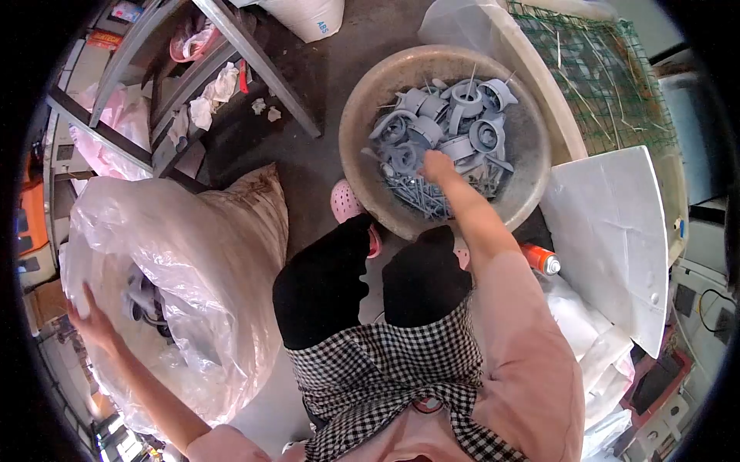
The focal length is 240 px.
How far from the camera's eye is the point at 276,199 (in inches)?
29.75

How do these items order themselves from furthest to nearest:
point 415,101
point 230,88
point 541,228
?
point 541,228
point 415,101
point 230,88

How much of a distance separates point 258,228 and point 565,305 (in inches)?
34.57

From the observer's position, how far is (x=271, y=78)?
0.449 meters

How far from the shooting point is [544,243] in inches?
27.30

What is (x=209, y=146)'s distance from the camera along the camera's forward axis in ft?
2.530

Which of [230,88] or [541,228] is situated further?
[541,228]

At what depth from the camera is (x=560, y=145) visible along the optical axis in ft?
1.423

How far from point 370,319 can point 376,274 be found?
4.82 inches

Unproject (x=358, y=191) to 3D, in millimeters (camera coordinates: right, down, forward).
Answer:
(-57, -117, 576)

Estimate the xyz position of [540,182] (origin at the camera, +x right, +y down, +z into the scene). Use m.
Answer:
(0.421, -0.148, 0.511)

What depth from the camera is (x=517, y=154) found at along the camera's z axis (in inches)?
23.55

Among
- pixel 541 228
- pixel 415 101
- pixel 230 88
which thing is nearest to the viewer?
pixel 230 88

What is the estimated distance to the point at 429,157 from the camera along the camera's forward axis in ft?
1.660

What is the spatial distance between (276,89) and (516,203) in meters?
0.710

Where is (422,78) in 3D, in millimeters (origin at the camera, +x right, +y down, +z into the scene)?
(124, -485, 591)

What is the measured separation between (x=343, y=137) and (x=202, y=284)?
0.468m

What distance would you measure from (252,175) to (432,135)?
24.97 inches

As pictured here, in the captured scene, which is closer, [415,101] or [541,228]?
[415,101]

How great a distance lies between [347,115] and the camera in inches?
21.41

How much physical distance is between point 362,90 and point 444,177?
0.331 meters

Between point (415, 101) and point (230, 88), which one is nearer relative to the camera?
point (230, 88)

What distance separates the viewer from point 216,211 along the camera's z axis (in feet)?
1.644
